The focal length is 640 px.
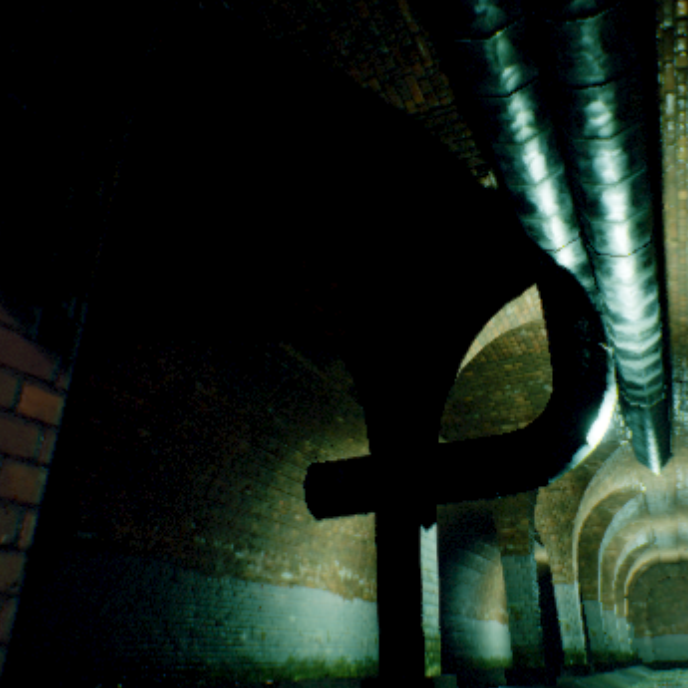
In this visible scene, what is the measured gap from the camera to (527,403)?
32.5ft

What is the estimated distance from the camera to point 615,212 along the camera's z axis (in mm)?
4766

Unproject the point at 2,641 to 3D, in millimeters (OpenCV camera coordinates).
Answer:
(-682, 609, 1440)

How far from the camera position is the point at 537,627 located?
947cm

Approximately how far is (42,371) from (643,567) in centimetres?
3303

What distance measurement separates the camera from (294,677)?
491 inches

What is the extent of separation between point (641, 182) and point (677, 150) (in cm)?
126

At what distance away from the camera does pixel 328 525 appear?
14160 mm

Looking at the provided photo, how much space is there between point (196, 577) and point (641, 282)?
821 cm

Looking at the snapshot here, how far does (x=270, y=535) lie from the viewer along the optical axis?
12.4 m

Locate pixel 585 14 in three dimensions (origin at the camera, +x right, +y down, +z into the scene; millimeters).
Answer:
(1330, -1798, 3291)

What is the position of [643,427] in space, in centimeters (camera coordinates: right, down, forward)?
(475, 132, 950)

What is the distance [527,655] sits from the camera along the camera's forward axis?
367 inches

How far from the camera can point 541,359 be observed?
30.6ft

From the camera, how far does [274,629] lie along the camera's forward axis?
12.2 m
